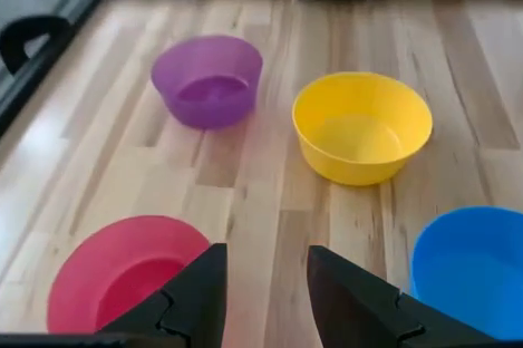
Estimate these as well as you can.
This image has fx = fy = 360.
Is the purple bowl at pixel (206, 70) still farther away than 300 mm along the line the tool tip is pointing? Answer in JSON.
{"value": true}
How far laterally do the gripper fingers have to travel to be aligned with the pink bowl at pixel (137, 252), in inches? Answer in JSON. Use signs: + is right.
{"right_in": -3.7}
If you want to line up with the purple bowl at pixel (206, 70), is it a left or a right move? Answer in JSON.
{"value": "left"}
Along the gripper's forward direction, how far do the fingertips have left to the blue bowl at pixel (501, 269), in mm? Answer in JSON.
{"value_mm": 144}
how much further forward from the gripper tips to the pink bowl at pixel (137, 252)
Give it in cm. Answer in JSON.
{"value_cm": 16.7}
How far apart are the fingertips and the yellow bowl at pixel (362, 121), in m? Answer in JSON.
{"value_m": 0.306}
